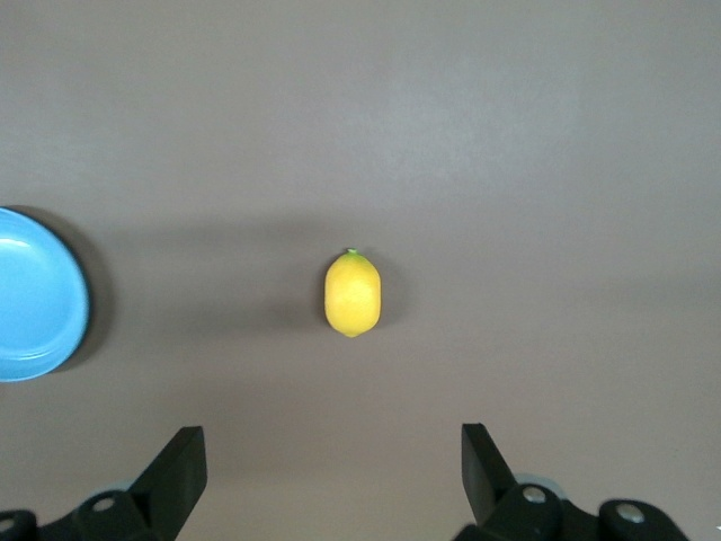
- how far from the lemon at pixel <353, 295> are the gripper tips right now
1. 13 cm
2. 28 cm
3. 58 cm
- 2.
